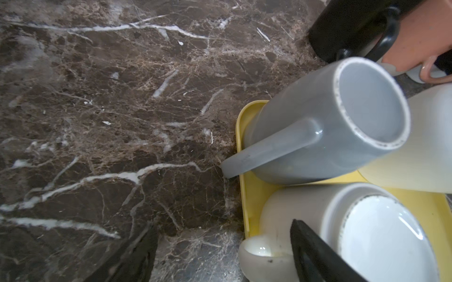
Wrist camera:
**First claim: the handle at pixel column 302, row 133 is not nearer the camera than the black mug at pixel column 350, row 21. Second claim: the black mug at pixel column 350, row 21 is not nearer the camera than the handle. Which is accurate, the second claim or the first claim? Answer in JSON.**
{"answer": "the second claim"}

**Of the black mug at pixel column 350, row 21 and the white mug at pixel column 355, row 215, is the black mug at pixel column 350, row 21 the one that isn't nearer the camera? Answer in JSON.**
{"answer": "yes"}

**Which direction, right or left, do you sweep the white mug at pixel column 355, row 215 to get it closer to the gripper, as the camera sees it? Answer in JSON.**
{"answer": "left"}

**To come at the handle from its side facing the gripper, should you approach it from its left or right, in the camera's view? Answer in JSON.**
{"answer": "left"}

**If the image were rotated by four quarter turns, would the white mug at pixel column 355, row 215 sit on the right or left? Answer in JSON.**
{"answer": "right"}

